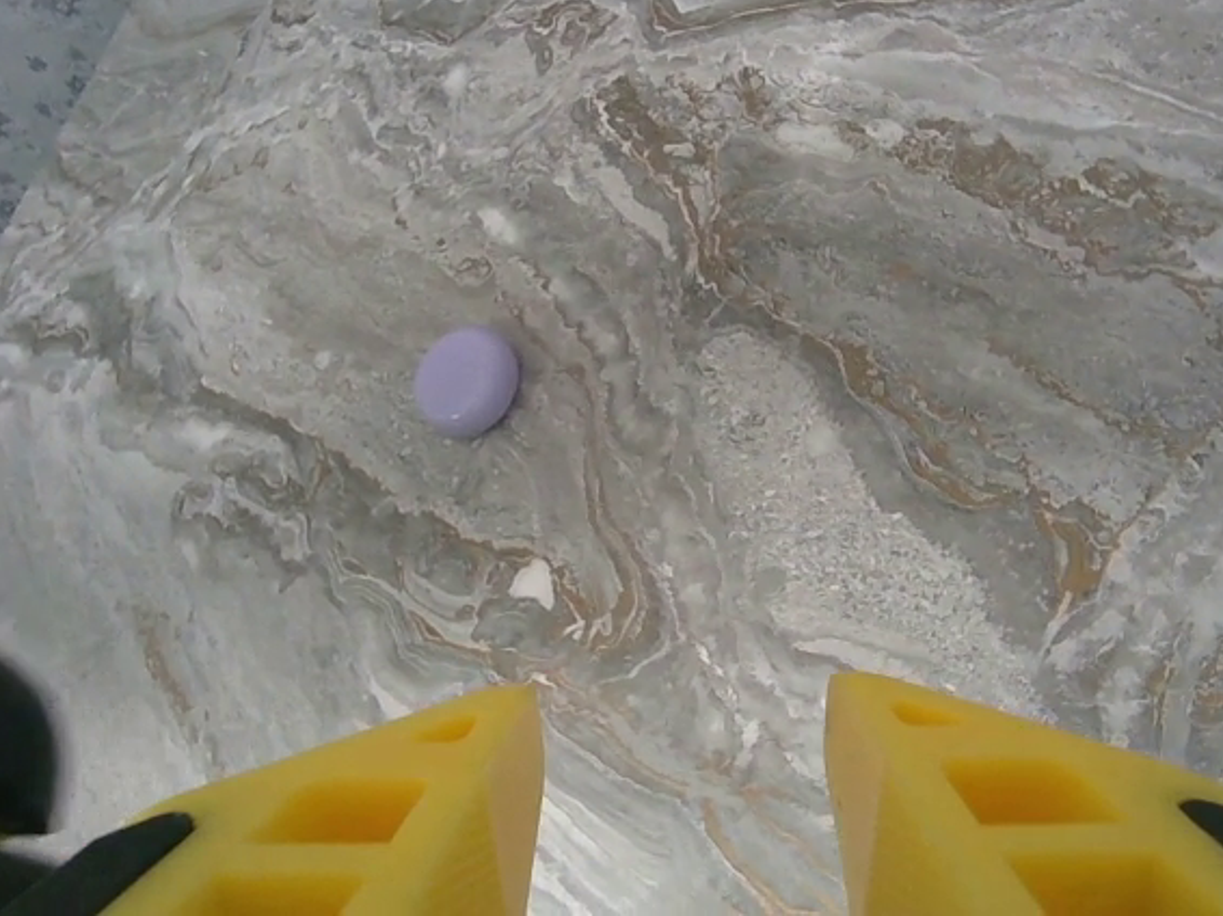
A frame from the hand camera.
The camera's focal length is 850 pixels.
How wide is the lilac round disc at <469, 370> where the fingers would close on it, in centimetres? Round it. 5
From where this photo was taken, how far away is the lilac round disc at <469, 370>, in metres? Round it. 0.36
